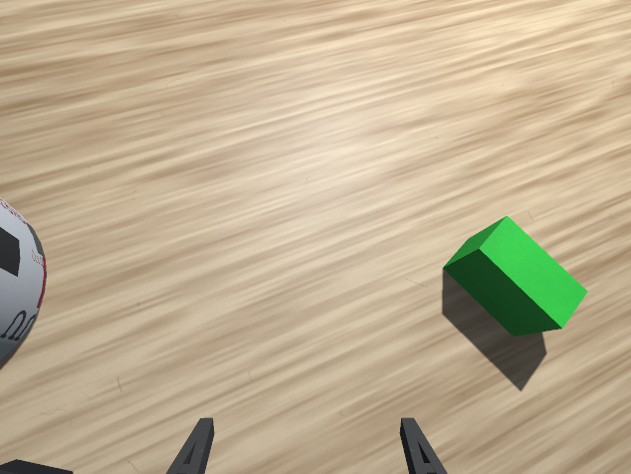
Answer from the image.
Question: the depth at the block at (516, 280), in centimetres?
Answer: About 16.8 centimetres.

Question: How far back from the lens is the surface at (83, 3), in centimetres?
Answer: About 20.6 centimetres.

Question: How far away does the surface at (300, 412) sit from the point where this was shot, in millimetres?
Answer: About 168 millimetres.

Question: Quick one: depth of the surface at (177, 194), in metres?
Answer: About 0.186 metres.

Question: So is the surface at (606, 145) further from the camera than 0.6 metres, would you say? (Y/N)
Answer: N.

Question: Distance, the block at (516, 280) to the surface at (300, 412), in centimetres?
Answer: About 9.6 centimetres.

